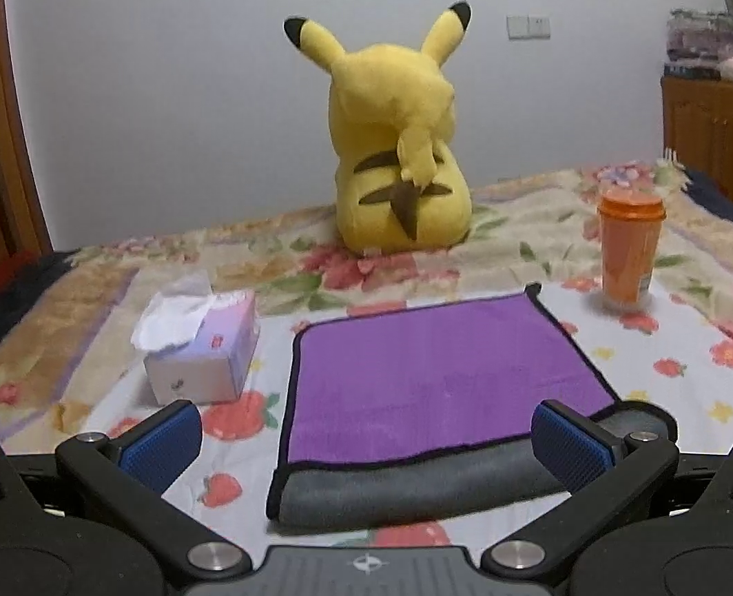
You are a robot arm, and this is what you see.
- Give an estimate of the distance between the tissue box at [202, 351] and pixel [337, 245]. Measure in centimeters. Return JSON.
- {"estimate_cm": 51.9}
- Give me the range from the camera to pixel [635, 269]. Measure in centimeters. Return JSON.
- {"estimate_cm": 53.1}
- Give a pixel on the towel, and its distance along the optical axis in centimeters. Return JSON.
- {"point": [448, 381], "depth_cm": 48.1}
